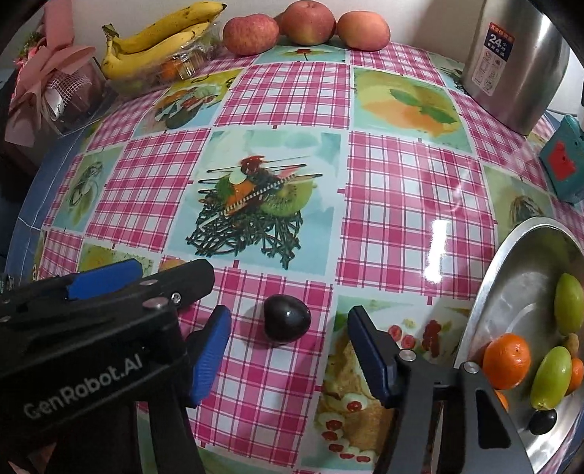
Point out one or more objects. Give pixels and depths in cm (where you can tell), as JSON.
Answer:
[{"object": "dark plum", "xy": [287, 318], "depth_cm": 11.1}, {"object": "steel bowl", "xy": [516, 293]}]

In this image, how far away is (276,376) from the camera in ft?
0.384

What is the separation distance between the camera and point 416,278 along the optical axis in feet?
0.419

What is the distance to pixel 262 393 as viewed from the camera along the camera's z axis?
0.373 ft

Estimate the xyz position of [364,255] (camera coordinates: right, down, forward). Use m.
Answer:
(0.044, 0.011, 0.137)

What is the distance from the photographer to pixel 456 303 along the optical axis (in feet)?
0.387

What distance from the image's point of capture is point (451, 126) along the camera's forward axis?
0.168 meters

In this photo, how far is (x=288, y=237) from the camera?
0.147 m

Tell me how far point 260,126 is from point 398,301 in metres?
0.173

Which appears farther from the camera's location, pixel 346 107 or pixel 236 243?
pixel 346 107

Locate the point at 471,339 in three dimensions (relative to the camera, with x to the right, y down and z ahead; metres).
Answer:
(0.090, 0.049, 0.082)

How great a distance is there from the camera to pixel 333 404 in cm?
10.7

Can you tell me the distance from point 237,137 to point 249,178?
1.90 inches

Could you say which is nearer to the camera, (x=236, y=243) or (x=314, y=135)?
(x=236, y=243)

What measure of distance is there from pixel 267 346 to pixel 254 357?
1.1cm

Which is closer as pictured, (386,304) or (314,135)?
(386,304)

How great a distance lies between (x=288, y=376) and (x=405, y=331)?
7.4cm

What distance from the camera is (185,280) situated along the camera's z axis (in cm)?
9.5
